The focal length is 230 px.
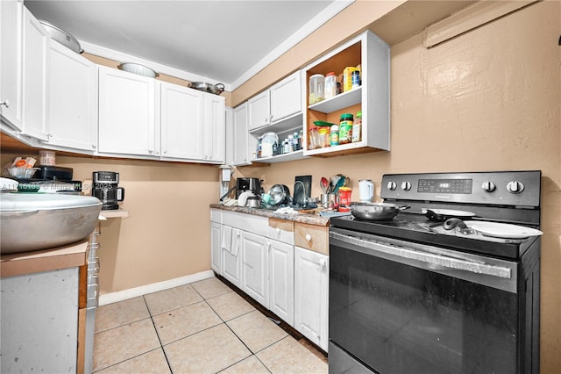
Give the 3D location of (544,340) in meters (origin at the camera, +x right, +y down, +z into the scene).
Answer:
(1.23, 0.71, 1.10)

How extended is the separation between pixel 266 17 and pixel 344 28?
2.18 feet

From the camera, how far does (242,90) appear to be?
2814mm

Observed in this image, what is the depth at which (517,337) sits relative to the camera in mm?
702

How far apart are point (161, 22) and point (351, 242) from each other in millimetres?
2205

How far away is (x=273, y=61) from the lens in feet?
7.55

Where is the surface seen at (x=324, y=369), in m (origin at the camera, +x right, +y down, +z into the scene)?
(0.27, 1.12, 1.45)

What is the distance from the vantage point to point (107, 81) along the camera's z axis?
2086 mm

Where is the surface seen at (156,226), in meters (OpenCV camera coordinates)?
(-1.37, 0.43, 2.60)

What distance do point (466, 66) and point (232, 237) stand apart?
223 cm

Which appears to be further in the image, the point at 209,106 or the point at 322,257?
the point at 209,106

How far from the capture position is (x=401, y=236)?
95 centimetres

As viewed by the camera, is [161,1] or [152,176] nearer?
[161,1]

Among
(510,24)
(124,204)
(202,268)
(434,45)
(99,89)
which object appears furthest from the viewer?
(202,268)

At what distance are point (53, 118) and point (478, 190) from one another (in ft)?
9.05

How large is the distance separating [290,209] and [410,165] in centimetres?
91

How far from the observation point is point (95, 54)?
7.31ft

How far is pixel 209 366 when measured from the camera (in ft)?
4.84

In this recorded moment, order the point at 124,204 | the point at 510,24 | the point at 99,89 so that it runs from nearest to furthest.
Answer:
the point at 510,24
the point at 99,89
the point at 124,204

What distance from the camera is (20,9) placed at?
4.38 feet

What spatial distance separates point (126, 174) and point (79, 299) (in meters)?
2.05

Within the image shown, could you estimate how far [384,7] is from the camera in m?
1.39

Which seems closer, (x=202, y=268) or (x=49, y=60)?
(x=49, y=60)
